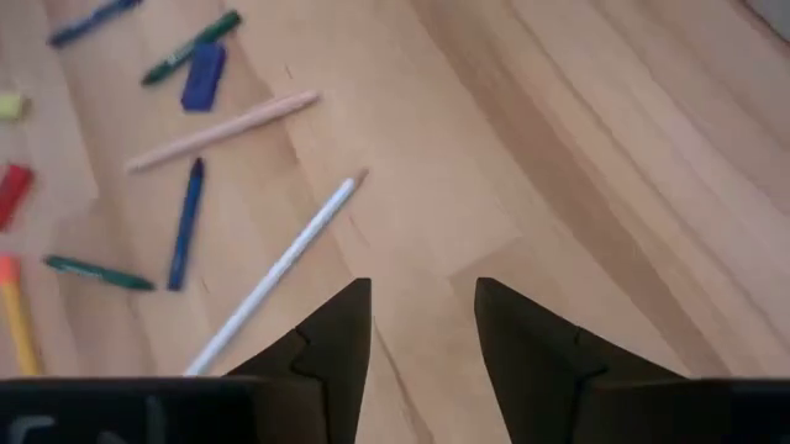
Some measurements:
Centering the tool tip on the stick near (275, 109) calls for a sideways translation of 87mm to the left.
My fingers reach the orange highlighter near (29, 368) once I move 246mm to the left, 121mm down and 111mm forward.
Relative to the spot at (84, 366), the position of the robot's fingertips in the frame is higher.
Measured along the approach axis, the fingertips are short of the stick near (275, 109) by 176mm.
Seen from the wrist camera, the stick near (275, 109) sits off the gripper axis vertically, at 35mm up.
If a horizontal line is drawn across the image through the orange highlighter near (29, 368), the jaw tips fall above it.
